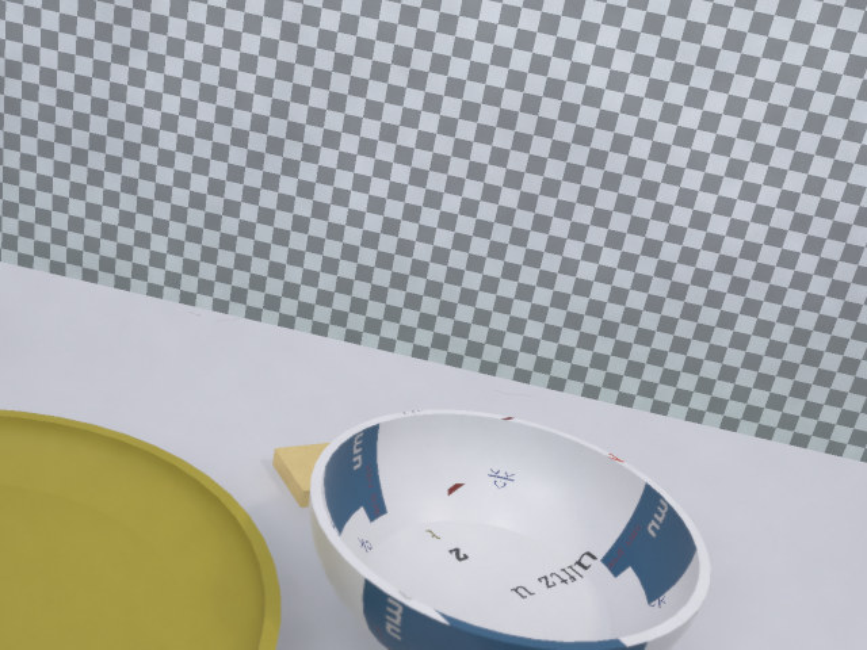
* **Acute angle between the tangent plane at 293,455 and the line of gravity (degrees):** 90
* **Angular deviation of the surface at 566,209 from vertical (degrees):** 0
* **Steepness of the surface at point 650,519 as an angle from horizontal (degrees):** 76
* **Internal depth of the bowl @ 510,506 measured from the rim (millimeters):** 26
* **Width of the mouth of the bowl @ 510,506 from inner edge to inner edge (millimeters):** 92
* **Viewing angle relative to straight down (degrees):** 69
